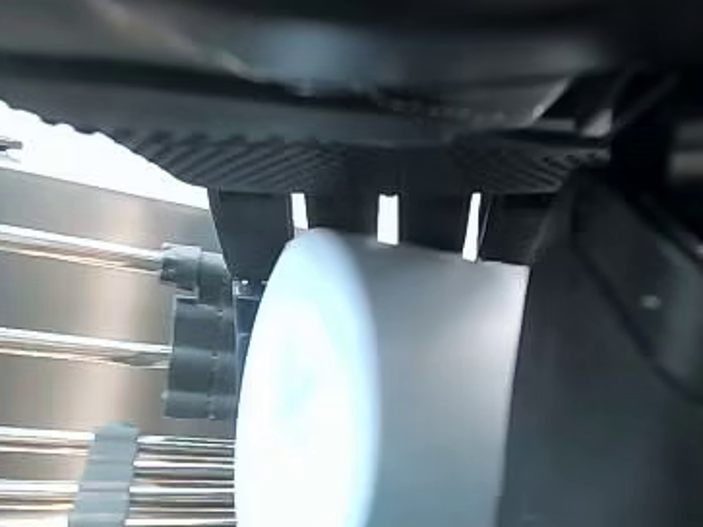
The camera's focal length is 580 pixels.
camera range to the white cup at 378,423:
7.7 centimetres
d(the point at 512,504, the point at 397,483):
1.7 centimetres
